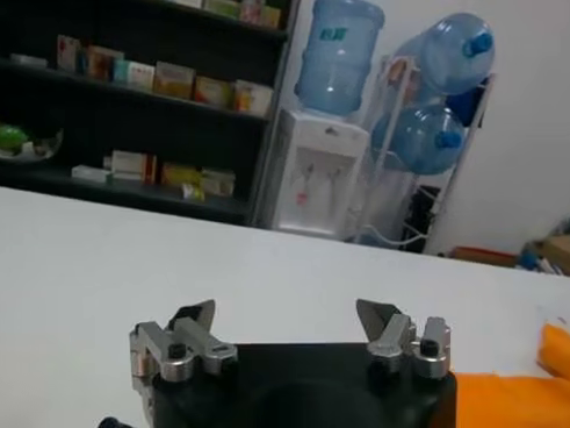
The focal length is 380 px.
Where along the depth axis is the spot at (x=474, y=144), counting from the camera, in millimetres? roughly 1920 mm
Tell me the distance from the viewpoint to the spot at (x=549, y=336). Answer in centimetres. roughly 42.5 cm
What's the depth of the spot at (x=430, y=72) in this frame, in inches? roughly 55.7 in
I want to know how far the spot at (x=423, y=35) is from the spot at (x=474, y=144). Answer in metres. roughly 0.717 m
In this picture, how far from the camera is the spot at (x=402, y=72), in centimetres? roughly 146.3 cm
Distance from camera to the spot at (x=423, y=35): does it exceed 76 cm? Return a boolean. true
